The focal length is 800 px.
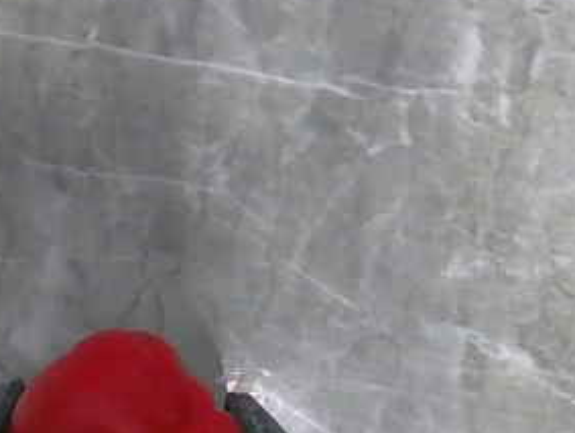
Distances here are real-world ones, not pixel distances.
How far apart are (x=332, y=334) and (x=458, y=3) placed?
69 mm

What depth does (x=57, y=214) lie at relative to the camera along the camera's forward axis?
0.487 feet

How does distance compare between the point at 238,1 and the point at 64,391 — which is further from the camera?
the point at 238,1

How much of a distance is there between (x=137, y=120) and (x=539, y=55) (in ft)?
0.267

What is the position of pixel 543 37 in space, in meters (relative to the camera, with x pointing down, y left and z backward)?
(-0.035, -0.050, -0.172)

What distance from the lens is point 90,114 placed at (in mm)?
149

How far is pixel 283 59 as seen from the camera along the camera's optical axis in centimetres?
15.8

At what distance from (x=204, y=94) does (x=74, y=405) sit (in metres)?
0.068

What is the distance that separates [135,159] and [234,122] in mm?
20

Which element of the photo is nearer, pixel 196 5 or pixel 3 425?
pixel 3 425

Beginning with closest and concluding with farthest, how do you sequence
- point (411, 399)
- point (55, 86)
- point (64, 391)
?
point (64, 391)
point (55, 86)
point (411, 399)

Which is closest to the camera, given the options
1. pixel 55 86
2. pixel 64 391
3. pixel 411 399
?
pixel 64 391

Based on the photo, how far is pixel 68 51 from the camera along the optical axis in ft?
0.484

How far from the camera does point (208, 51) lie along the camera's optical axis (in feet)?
0.507

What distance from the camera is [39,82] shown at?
147 millimetres

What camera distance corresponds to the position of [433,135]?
16.7cm

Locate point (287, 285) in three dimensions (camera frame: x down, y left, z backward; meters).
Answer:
(0.014, 0.000, -0.161)

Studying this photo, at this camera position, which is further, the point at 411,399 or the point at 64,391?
the point at 411,399

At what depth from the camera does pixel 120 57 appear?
0.150 m

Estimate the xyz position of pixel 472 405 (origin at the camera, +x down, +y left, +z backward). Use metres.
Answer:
(0.040, -0.039, -0.173)

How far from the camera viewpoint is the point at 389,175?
165mm

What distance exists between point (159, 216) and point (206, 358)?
3.0cm
